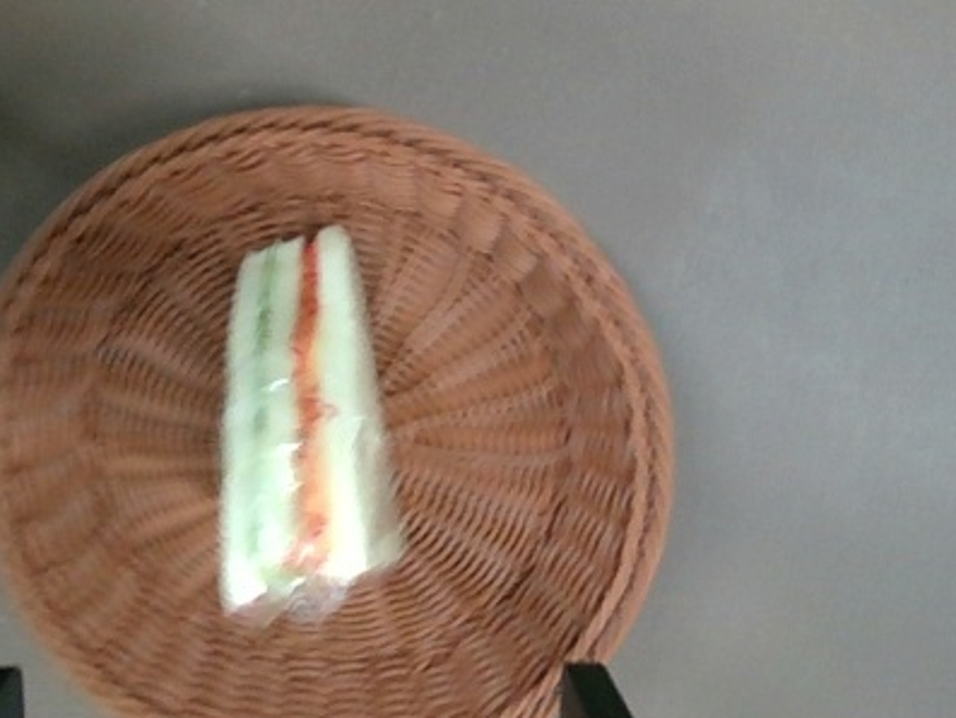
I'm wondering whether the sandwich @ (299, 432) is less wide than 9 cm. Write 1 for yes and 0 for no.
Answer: 1
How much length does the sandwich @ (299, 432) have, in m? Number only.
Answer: 0.149
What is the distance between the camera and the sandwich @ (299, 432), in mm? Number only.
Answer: 339
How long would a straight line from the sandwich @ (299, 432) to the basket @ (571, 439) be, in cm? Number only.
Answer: 13.5
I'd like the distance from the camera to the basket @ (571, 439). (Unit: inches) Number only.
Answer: 16.4
